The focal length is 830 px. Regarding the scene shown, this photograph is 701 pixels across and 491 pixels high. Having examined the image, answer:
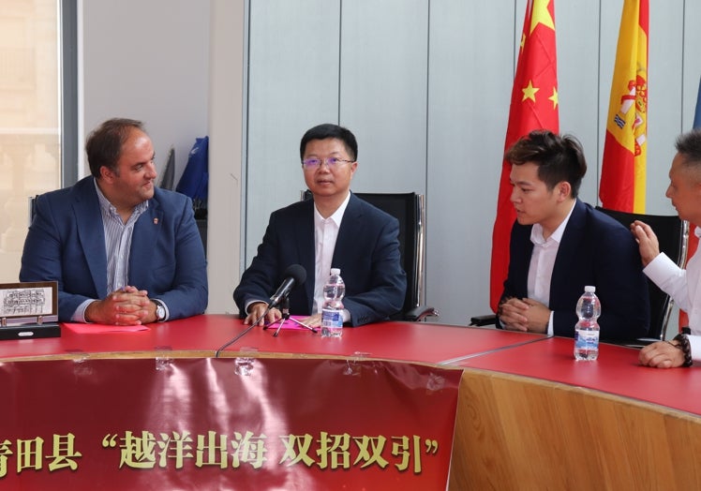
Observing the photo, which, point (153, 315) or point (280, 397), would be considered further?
point (153, 315)

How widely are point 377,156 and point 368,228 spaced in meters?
1.61

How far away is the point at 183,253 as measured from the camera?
2.92 m

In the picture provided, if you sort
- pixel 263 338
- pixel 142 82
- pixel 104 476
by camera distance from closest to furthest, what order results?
pixel 104 476, pixel 263 338, pixel 142 82

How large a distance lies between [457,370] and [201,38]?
4.81 metres

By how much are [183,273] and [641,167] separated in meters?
2.53

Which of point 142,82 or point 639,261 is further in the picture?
point 142,82

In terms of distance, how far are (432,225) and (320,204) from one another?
175 centimetres

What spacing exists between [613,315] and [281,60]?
239 cm

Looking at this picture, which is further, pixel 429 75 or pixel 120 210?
pixel 429 75

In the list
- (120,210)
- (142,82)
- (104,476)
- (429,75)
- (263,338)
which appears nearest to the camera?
(104,476)

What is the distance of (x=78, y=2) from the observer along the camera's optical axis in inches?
226

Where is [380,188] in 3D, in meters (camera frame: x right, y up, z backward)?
(0.16, 0.31, -4.53)

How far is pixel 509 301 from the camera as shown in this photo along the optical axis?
8.98 ft

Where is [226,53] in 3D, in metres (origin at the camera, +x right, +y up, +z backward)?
(-0.64, 0.99, -4.30)

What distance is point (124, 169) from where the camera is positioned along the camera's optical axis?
2.79 m

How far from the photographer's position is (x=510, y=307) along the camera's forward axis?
2713 millimetres

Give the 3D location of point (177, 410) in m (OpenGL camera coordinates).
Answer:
(-0.42, -0.40, -2.02)

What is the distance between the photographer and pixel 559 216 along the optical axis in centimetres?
277

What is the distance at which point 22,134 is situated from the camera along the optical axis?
5875 millimetres

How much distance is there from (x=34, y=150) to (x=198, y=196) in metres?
1.19

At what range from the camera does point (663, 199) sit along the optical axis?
5.07m

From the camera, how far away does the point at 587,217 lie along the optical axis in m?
2.74
